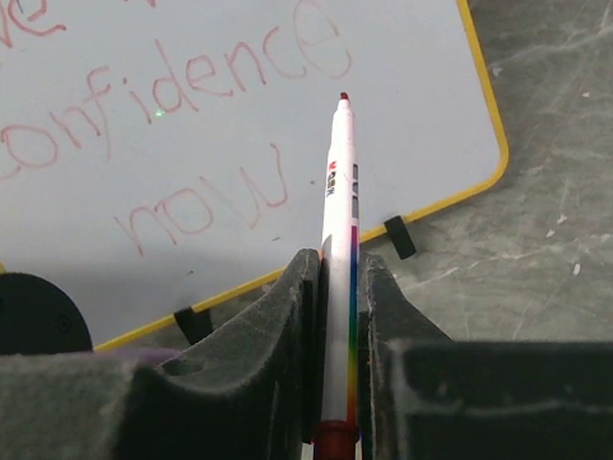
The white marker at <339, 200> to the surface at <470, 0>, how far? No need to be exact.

About 42 centimetres

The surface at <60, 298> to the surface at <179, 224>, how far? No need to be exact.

About 16 centimetres

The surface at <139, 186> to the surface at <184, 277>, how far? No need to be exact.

About 7 centimetres

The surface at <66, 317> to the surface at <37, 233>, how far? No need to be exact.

About 18 centimetres

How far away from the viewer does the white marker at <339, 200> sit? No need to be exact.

About 16 centimetres

